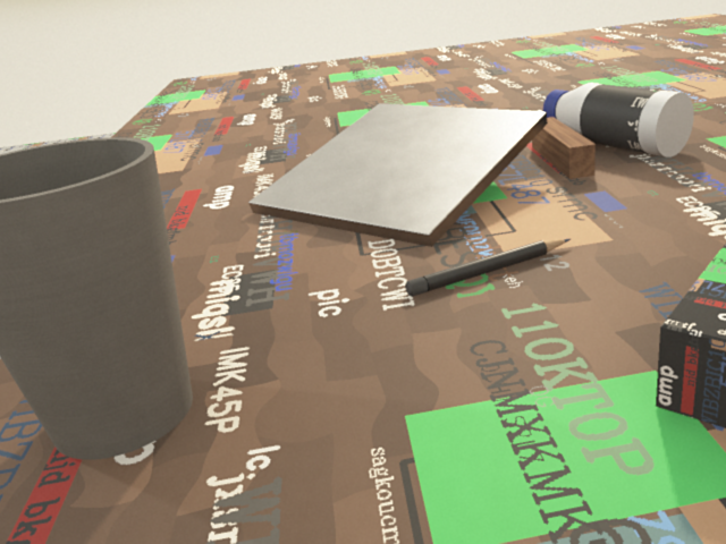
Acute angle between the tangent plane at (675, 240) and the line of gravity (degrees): 90
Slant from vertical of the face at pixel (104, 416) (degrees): 6
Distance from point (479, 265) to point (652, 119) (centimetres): 21.7
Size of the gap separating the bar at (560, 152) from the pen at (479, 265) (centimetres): 11.7
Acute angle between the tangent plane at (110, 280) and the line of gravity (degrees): 6
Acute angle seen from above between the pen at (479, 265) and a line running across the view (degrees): 21
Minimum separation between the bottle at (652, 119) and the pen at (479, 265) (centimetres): 15.8
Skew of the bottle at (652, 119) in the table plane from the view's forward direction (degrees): 29
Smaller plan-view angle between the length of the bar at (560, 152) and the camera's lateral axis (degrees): 86
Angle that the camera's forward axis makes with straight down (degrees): 65
